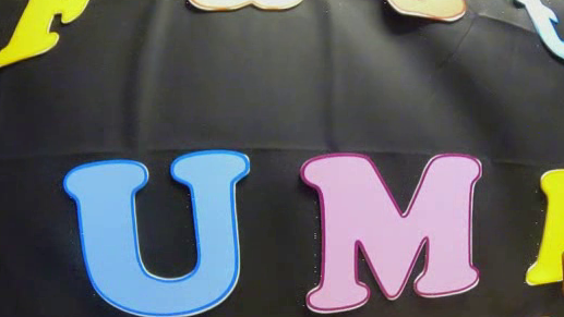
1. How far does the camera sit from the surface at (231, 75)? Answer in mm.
Around 615 millimeters
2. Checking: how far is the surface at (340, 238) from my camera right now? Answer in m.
Around 0.574 meters
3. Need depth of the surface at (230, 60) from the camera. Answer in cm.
Around 62.1 centimeters
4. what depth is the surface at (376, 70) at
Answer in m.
Around 0.637 meters
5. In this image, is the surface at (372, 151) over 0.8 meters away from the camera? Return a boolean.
False
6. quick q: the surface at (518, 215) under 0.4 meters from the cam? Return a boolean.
False
